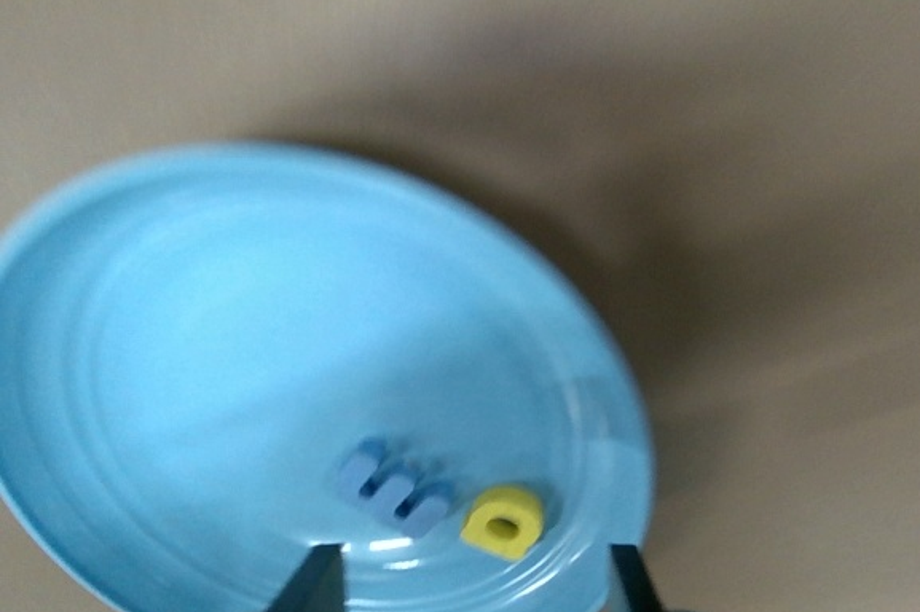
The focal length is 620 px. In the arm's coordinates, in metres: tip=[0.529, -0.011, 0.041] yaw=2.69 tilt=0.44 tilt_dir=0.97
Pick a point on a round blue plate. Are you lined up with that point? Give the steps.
Round blue plate: pixel (192, 314)
Where the gripper would land: (489, 475)
Gap right in the image ≈ -0.084 m
Gap up in the image ≈ 0.056 m
Image right, in the arm's axes = (cos(yaw), sin(yaw)) = (cos(2.69), sin(2.69)) = (-0.900, 0.436)
Image up, in the arm's axes = (-sin(yaw), cos(yaw)) = (-0.436, -0.900)
Move = gap right × image right + gap up × image up = -0.084 × (-0.900, 0.436) + 0.056 × (-0.436, -0.900) = (0.051, -0.087) m
Goal = tip + move = (0.529, -0.011) + (0.051, -0.087) = (0.580, -0.098) m
Distance to move = √(0.051² + (-0.087)²) = 0.101 m
Lined up (within 0.02 m)? 0.101 ≥ 0.02, so no
